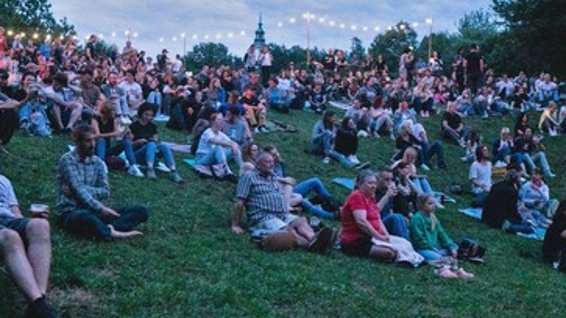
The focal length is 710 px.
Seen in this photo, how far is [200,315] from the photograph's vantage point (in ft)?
19.4

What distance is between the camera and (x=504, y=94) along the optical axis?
102 feet

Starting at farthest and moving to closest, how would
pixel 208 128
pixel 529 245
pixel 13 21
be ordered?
pixel 13 21 > pixel 208 128 > pixel 529 245

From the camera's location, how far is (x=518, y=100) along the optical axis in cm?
3043

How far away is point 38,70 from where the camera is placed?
2017 cm

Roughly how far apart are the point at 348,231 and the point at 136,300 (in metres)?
4.46

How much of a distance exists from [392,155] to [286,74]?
10.7 meters

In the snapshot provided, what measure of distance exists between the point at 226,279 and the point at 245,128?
9342 millimetres

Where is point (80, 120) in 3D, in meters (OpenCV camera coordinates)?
(-4.27, -0.80, 14.74)

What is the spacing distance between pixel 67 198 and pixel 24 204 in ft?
3.63

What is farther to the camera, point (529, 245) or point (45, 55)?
point (45, 55)

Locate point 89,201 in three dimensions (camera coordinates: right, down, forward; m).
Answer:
(-2.25, 0.50, 8.20)

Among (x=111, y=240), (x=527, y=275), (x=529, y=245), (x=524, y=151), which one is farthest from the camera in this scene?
(x=524, y=151)

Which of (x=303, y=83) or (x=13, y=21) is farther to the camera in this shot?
(x=13, y=21)

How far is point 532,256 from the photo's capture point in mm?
11979

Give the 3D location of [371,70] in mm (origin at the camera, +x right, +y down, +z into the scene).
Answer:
(4487, -4471, 35930)

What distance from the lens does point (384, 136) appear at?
2290cm

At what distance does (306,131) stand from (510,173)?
28.4 feet

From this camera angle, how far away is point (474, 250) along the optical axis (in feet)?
34.9

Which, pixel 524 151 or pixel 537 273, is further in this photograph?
pixel 524 151

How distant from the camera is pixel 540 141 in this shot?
22.3 m

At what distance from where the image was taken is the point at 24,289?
510 centimetres

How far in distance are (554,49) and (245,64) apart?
24.5m
